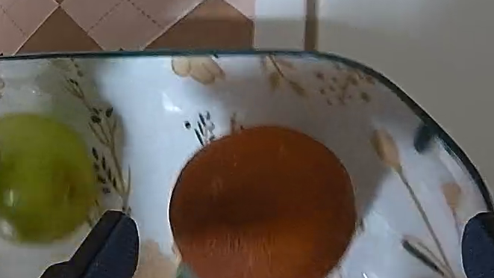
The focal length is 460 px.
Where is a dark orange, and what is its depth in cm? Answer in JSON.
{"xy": [262, 210], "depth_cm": 11.3}
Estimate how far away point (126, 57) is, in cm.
15.8
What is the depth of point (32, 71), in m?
0.173
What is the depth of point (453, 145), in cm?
13.0
